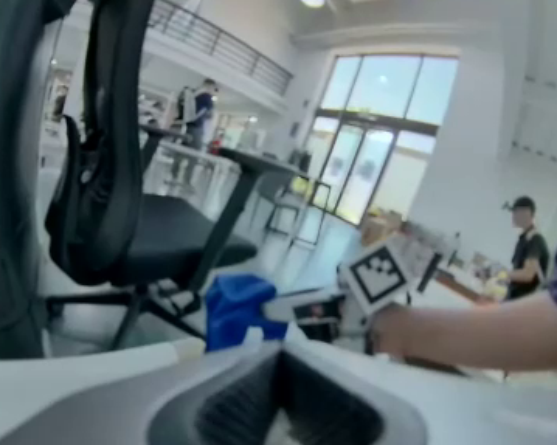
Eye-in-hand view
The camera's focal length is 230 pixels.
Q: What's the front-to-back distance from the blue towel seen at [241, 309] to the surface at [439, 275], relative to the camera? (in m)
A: 1.20 m
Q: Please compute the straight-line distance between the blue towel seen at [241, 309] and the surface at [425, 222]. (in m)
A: 4.26 m
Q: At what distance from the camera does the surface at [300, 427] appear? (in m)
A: 0.08 m
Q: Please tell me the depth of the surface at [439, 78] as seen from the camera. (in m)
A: 3.71 m
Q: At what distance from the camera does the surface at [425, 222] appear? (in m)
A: 3.67 m
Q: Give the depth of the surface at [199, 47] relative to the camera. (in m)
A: 4.36 m
